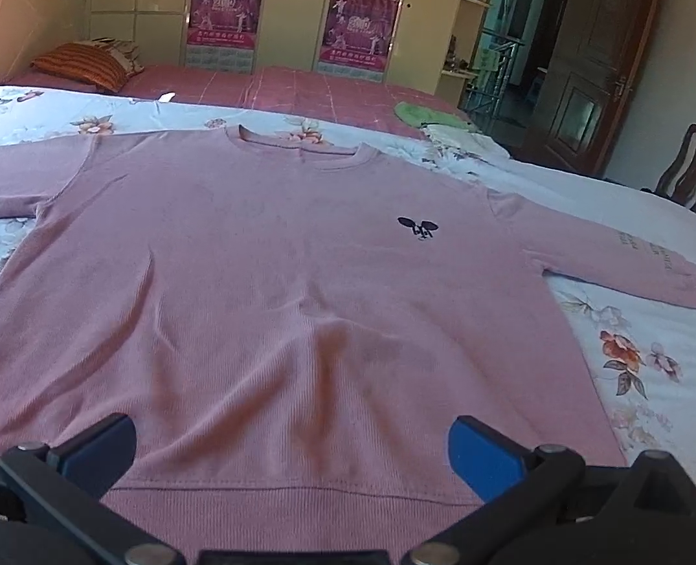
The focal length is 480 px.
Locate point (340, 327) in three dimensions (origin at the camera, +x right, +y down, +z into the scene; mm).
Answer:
(-5, 33, 347)

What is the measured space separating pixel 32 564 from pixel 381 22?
285.9 cm

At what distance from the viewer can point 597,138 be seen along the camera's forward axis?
2.883 meters

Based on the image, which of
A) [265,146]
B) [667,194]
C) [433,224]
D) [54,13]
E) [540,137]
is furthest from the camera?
[540,137]

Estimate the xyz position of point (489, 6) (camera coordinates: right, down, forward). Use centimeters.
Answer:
(94.4, -176.2, 263.2)

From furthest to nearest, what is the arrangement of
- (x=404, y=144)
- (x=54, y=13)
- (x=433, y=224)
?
(x=54, y=13) > (x=404, y=144) > (x=433, y=224)

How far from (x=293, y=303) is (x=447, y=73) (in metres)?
2.835

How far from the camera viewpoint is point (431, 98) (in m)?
2.191

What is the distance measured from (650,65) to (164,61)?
9.755 feet

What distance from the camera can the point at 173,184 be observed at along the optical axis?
47.9 cm

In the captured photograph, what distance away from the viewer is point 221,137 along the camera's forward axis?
1.949ft

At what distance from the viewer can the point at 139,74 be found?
6.249 ft

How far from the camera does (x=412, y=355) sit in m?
0.348

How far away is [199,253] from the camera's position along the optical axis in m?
0.395

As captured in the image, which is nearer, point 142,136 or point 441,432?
point 441,432

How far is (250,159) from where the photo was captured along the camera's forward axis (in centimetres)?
56.0

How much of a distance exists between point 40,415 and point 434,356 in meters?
0.273

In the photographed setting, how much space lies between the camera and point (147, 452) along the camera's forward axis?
0.776ft

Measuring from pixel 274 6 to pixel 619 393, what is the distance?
2611mm

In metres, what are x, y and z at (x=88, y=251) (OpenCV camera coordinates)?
(-0.218, -0.028, 0.365)

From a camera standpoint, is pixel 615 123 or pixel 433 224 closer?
pixel 433 224

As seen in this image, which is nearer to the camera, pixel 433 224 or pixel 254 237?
pixel 254 237

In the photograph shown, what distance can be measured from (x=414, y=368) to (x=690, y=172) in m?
2.710
